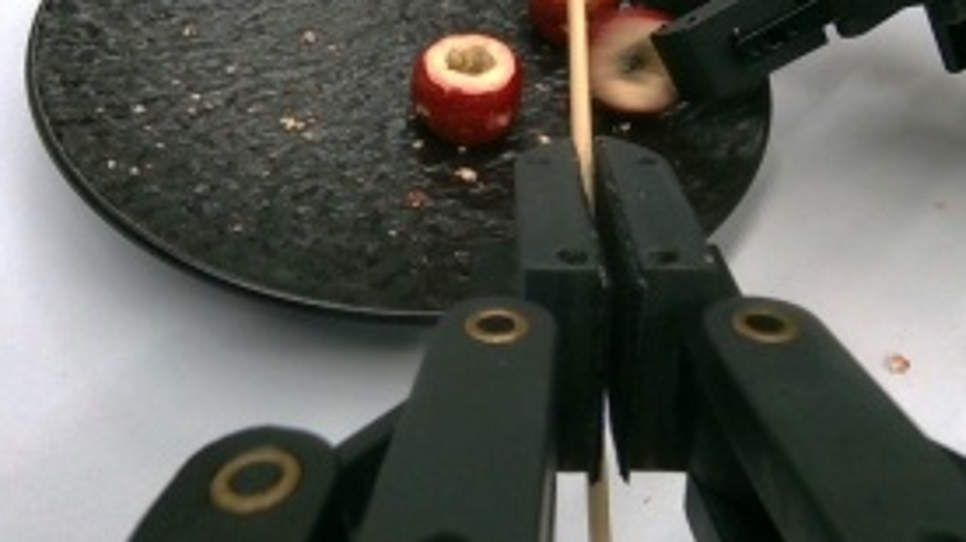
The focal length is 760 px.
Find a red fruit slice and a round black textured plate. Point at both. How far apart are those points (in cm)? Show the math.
Red fruit slice: pixel (467, 78), depth ≈ 20.1 cm
Round black textured plate: pixel (243, 12), depth ≈ 23.2 cm
Offset in the image plane ≈ 7.4 cm
Depth offset = 23.2 - 20.1 = 3.1 cm
Total distance = √(offset in the image plane² + depth offset²) = √(7.4² + 3.1²) = 8.0 cm
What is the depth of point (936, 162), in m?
0.248
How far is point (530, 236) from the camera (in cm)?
8.4
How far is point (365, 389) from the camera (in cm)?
16.9
